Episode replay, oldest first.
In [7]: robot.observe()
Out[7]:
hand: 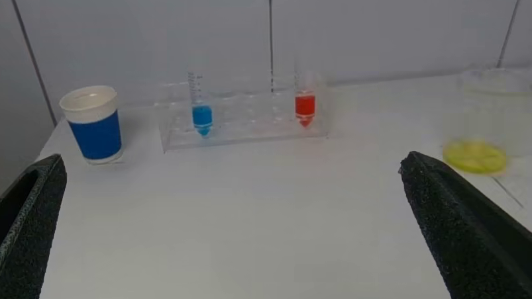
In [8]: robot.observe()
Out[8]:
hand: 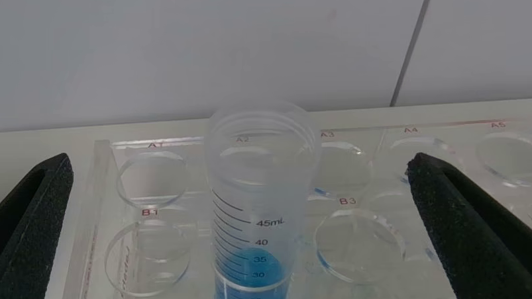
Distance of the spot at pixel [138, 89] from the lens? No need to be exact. 29 centimetres
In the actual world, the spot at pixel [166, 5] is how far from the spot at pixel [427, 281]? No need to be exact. 21 centimetres
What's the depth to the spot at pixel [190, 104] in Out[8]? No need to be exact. 30 centimetres
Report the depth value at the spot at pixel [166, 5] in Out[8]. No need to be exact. 25 centimetres
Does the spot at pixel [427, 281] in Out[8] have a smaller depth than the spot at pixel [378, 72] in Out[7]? yes
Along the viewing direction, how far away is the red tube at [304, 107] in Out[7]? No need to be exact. 62 centimetres
